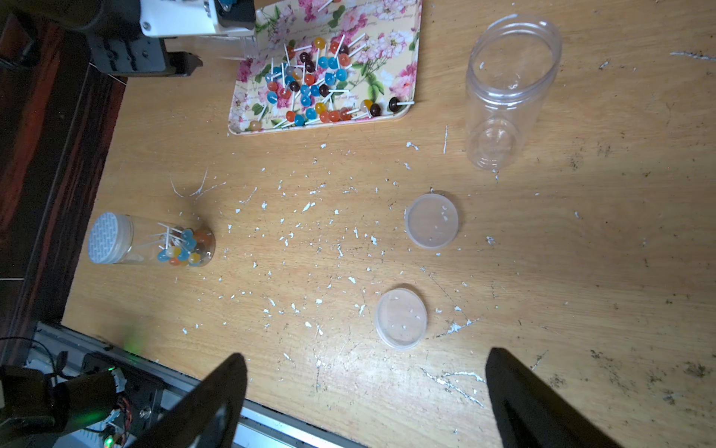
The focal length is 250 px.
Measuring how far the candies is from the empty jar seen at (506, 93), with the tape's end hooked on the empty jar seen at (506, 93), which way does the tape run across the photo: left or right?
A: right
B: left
B: left
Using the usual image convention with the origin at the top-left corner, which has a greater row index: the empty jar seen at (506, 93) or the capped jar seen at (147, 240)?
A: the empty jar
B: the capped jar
B: the capped jar
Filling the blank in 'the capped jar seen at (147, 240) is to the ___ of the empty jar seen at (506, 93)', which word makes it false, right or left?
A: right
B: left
A: right
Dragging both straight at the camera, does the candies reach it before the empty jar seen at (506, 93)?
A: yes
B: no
B: no
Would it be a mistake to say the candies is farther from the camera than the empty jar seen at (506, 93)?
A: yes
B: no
B: no
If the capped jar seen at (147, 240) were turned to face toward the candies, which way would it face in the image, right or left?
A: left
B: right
B: right
